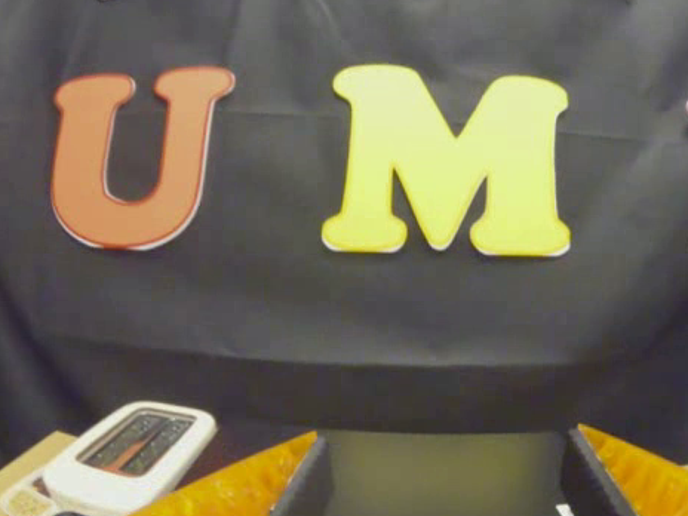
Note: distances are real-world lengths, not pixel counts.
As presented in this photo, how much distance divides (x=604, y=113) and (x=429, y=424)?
1.980 feet

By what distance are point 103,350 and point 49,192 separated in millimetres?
301

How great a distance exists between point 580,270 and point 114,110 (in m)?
0.76

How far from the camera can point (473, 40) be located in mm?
671

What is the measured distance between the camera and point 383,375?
0.64 meters

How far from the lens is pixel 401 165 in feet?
2.17

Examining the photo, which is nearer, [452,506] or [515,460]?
[452,506]

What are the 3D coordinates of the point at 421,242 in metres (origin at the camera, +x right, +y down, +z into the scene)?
(0.104, -0.024, 0.652)

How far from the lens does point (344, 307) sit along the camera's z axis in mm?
652

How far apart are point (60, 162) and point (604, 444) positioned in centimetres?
82.3

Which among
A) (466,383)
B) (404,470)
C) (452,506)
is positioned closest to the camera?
(452,506)

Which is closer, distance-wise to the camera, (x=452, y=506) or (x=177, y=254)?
(x=452, y=506)

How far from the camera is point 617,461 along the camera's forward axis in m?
0.10

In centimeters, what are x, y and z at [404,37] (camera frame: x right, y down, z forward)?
(7.6, -38.9, 67.5)

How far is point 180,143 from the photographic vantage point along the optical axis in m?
0.68

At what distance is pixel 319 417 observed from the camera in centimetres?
64.9

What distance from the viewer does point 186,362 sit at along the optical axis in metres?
0.67

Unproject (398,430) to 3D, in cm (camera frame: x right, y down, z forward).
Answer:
(6.7, 27.8, 64.1)

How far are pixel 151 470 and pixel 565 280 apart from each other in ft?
1.90

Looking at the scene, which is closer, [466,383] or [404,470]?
[404,470]

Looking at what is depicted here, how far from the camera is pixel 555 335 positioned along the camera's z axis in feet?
2.04

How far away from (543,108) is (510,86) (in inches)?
2.49

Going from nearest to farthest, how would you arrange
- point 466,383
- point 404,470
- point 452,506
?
point 452,506
point 404,470
point 466,383
